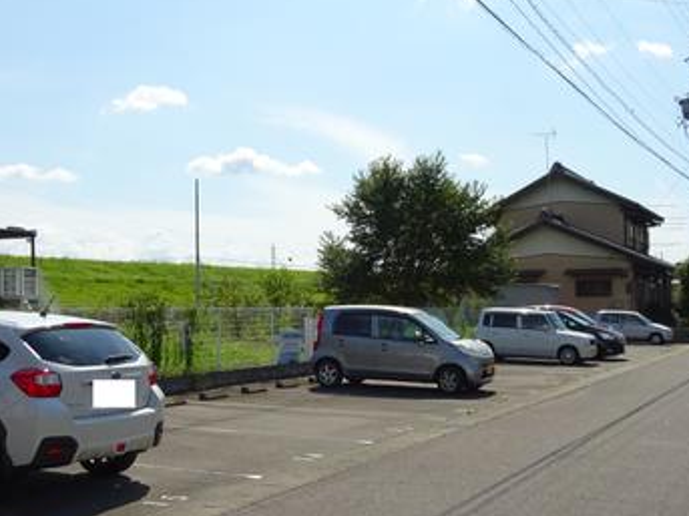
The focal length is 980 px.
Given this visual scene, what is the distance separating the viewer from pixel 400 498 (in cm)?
833

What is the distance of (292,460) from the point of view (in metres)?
10.5

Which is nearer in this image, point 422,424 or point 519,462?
point 519,462

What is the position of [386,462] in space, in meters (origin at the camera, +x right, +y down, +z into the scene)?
(0.45, 2.19, 10.38)

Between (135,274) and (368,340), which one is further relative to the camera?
(135,274)

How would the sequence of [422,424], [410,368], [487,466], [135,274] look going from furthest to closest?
1. [135,274]
2. [410,368]
3. [422,424]
4. [487,466]

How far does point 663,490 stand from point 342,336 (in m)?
11.4

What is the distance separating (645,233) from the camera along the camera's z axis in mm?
62119

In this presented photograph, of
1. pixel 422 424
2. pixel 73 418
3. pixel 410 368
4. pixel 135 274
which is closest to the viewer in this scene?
pixel 73 418

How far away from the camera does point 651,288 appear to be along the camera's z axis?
2270 inches

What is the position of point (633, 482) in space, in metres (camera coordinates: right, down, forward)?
(2.70, 2.10, 9.05)

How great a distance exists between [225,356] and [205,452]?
8.08 metres

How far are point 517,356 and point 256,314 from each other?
486 inches

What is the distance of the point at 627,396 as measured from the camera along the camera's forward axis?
18.2 metres

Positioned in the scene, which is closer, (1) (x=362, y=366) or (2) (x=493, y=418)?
(2) (x=493, y=418)

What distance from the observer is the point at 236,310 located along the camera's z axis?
63.6 ft

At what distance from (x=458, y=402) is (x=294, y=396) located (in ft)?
9.66

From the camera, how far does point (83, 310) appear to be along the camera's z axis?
54.1ft

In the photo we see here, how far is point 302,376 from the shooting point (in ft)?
68.9

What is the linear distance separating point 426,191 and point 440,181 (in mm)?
636

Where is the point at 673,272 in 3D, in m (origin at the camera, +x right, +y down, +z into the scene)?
(21.53, 0.94, 63.99)

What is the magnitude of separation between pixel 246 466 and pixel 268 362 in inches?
406

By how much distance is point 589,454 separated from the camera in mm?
10803
